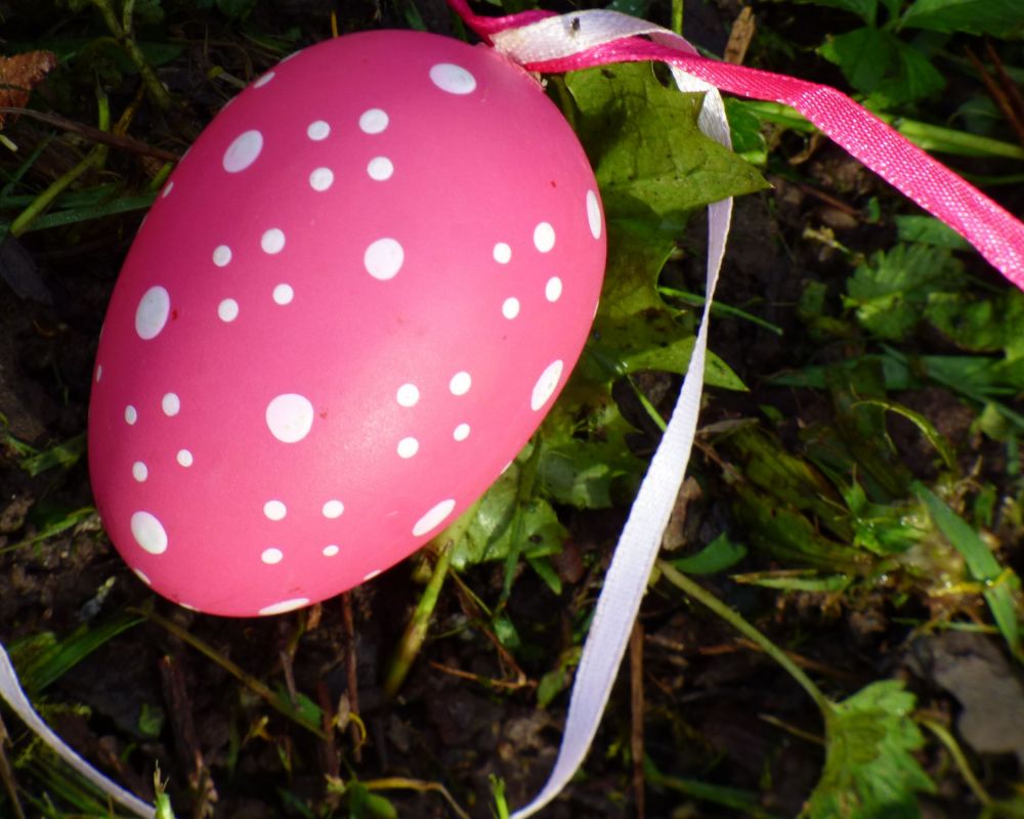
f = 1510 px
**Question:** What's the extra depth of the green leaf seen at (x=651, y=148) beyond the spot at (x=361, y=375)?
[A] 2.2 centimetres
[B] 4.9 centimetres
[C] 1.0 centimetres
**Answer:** A

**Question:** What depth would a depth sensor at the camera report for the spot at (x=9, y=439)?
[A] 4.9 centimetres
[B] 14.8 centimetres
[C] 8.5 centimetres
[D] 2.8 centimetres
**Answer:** B

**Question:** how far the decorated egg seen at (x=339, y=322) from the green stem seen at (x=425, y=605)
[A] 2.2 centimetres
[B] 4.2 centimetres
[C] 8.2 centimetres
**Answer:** B

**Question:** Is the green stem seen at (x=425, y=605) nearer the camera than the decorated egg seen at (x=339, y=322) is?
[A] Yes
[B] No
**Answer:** B

